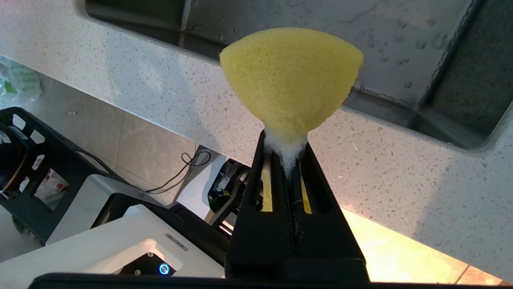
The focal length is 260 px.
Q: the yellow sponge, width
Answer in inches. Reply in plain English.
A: The yellow sponge has a width of 1.7in.
